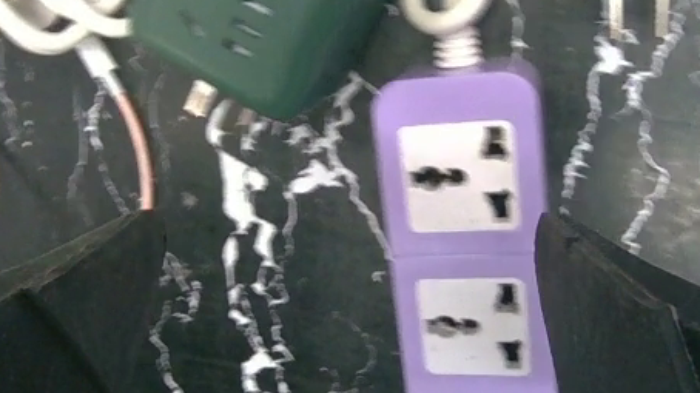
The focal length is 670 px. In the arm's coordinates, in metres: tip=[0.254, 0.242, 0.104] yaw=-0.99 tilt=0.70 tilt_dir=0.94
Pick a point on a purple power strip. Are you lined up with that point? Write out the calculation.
Purple power strip: at (457, 119)
Where the gripper would land, going straight down: (404, 167)
Gap right in the picture ~ 0.016 m
Gap up in the picture ~ 0.015 m
Picture right, in the arm's axes = (cos(yaw), sin(yaw)) = (cos(-0.99), sin(-0.99)) = (0.549, -0.836)
Picture up, in the arm's axes = (-sin(yaw), cos(yaw)) = (0.836, 0.549)
Move = gap right * picture right + gap up * picture up = 0.016 * (0.549, -0.836) + 0.015 * (0.836, 0.549) = (0.021, -0.005) m
New position = tip + move = (0.254, 0.242) + (0.021, -0.005) = (0.275, 0.237) m
Distance to move = sqrt(0.021**2 + (-0.005)**2) = 0.022 m
Lined up (within 0.02 m)? 0.022 >= 0.02, so no
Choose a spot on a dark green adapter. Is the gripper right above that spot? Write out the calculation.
Dark green adapter: at (261, 0)
Where the gripper would land, going straight down: (404, 167)
Gap right in the picture ~ -0.031 m
Gap up in the picture ~ 0.049 m
Picture right, in the arm's axes = (cos(yaw), sin(yaw)) = (cos(-0.99), sin(-0.99)) = (0.549, -0.836)
Picture up, in the arm's axes = (-sin(yaw), cos(yaw)) = (0.836, 0.549)
Move = gap right * picture right + gap up * picture up = -0.031 * (0.549, -0.836) + 0.049 * (0.836, 0.549) = (0.024, 0.053) m
New position = tip + move = (0.254, 0.242) + (0.024, 0.053) = (0.278, 0.295) m
Distance to move = sqrt(0.024**2 + 0.053**2) = 0.058 m
Lined up (within 0.02 m)? 0.058 >= 0.02, so no
